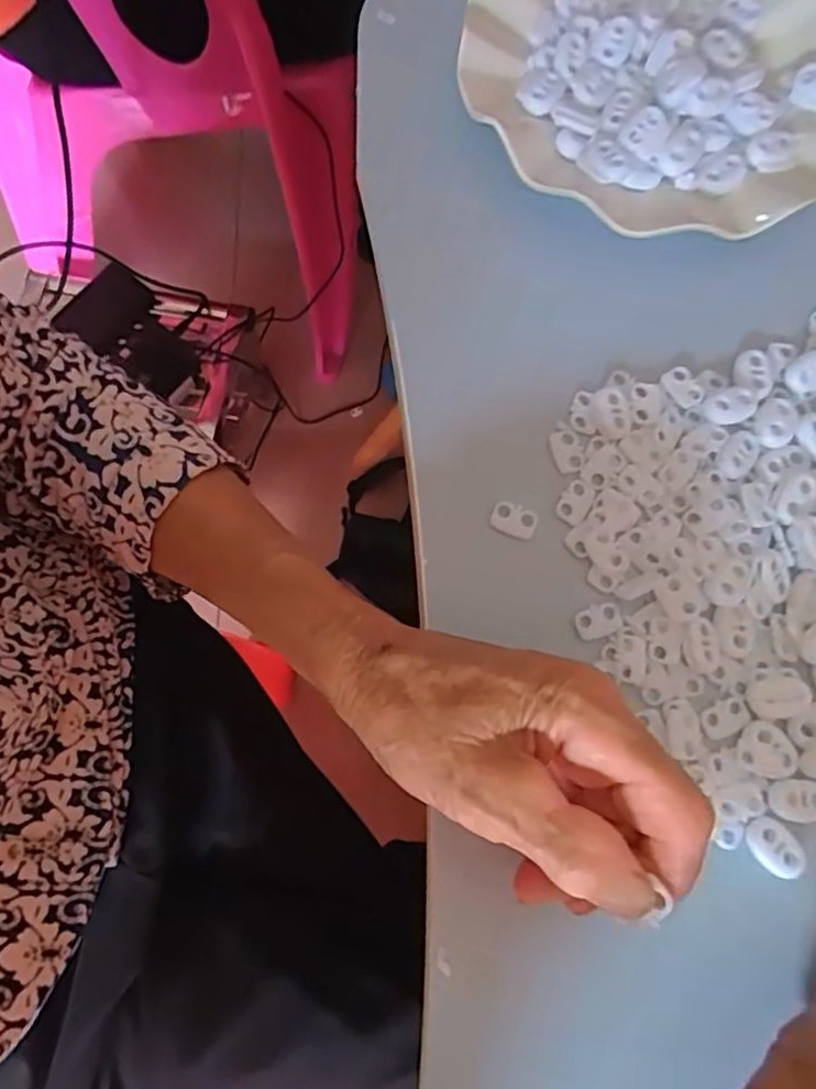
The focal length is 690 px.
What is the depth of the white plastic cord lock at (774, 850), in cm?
25.0
